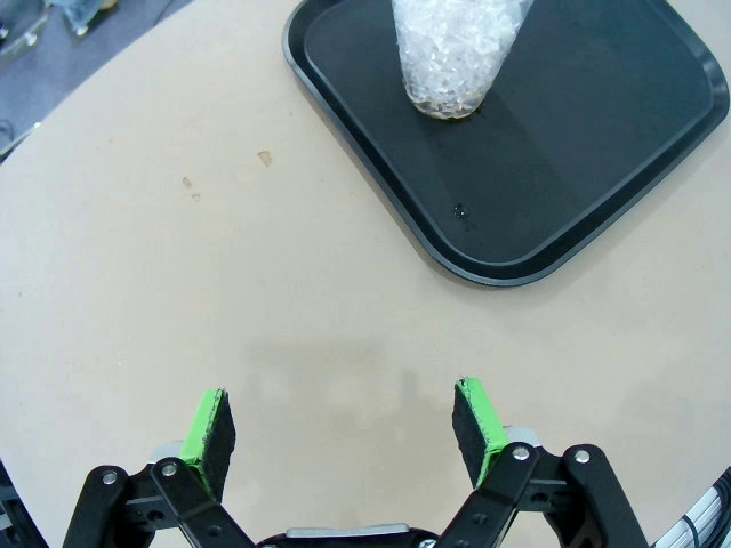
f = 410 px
Query: Distance of the surface at (338, 403) from the lens?
Result: Its depth is about 24.6 cm.
Query: I'm trying to tell which is farther from the camera, the surface at (149, 194) or the surface at (415, 39).
Result: The surface at (149, 194) sits farther back.
Query: Compare the surface at (417, 49) with the surface at (419, 442): which one is closer to the camera?
Result: The surface at (417, 49) is closer to the camera.
Query: I'd like the distance from the camera to the surface at (549, 154).
Result: Close to 24.4 cm.
Query: How far back from the lens is the surface at (396, 355)?
Result: It's about 24.5 cm away.
